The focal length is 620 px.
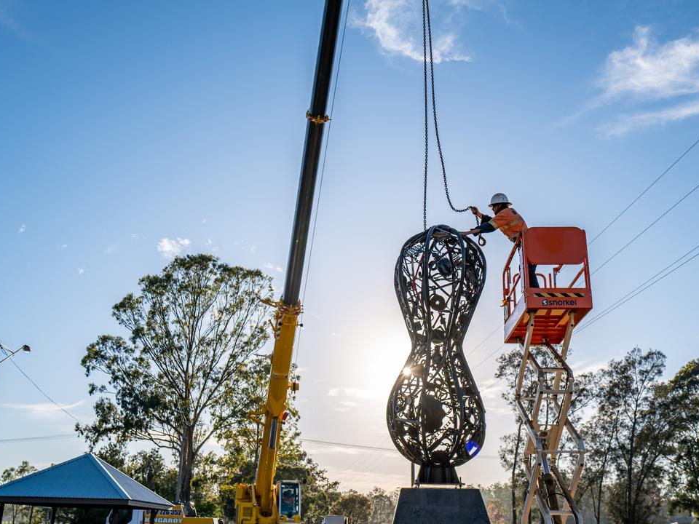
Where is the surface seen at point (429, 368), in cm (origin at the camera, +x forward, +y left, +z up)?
(873, -111, -149)

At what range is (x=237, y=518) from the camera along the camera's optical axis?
17.3 metres

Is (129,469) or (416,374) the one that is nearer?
(416,374)

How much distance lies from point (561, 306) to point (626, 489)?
27.1 m

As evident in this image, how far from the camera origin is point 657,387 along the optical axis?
1212 inches

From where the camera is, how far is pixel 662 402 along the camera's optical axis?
30554 millimetres

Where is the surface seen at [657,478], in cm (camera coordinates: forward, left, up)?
(3051, -1509, -1060)

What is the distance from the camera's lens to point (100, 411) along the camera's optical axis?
2801cm

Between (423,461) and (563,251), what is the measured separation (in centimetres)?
402

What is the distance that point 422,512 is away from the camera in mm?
8144

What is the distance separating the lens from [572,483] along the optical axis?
9898mm

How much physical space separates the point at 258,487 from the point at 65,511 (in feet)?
86.9

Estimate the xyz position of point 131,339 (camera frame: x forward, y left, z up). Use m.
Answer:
(28.41, 9.90, -3.52)

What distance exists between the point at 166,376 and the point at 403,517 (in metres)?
21.9

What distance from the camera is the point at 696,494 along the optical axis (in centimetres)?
2935

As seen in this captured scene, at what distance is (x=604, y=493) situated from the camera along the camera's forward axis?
5474 centimetres

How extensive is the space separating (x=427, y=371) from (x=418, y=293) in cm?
112

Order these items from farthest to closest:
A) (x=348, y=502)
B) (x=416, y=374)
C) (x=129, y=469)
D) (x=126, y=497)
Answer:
(x=348, y=502), (x=129, y=469), (x=126, y=497), (x=416, y=374)

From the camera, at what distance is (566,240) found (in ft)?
33.0

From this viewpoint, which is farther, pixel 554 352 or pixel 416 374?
pixel 554 352

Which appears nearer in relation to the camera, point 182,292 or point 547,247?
point 547,247

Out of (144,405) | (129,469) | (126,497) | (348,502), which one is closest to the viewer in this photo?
(126,497)

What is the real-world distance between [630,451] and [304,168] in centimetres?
2485
